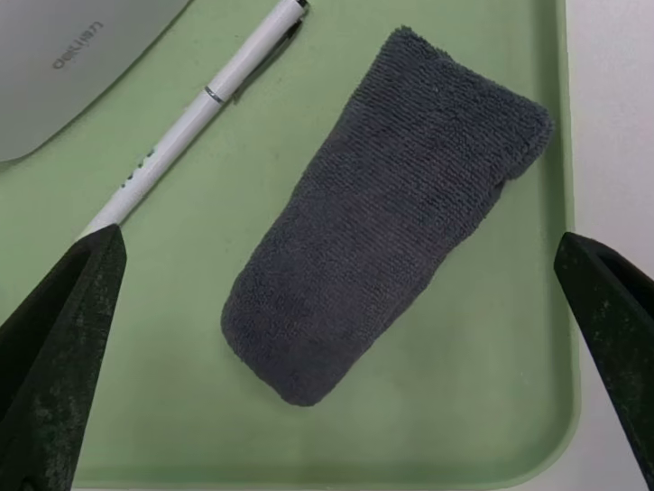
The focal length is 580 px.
Q: Seen from the camera, which is farther off, the rolled dark grey cloth located at (383, 208) or point (419, 424)? Answer in a sentence.
A: Of the rolled dark grey cloth located at (383, 208) and point (419, 424), the one with the larger depth is point (419, 424).
Q: distance between point (419, 424) and the rolled dark grey cloth located at (383, 208)? Answer in a sentence.
A: The distance of point (419, 424) from the rolled dark grey cloth located at (383, 208) is about 97 millimeters.
Q: From the camera, how far is point (189, 120)? Answer in a sentence.
A: The photo places point (189, 120) at a depth of 217 millimeters.
Q: camera to point (364, 180) distance pls
Answer in a sentence.
A: Judging by eye, point (364, 180) is 175 millimeters from the camera.
Q: Is point (389, 114) nearer the camera than point (95, 460), or is it the reverse? Answer in a sentence.
A: Of point (95, 460) and point (389, 114), the one nearer the lens is point (389, 114).
Q: Which one's nearer, point (333, 153) or point (551, 333)? Answer in a sentence.
A: In the depth comparison of point (333, 153) and point (551, 333), the closer one is point (333, 153).
